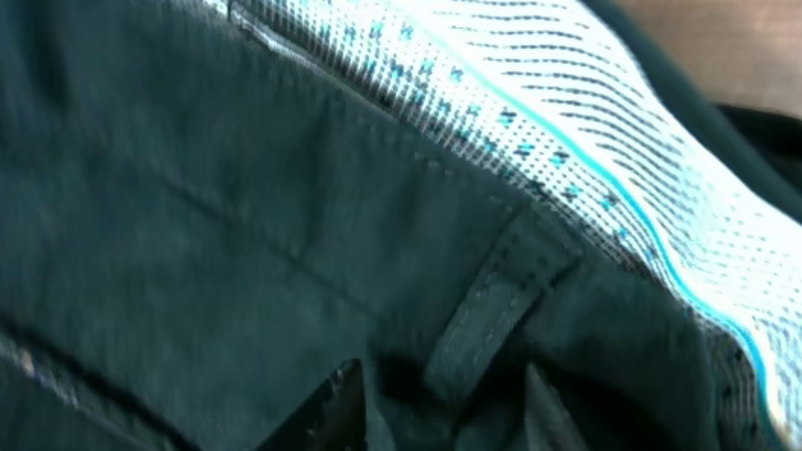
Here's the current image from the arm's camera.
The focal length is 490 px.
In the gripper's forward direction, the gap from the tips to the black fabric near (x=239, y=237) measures 1.4in.
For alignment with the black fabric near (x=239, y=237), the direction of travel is left.
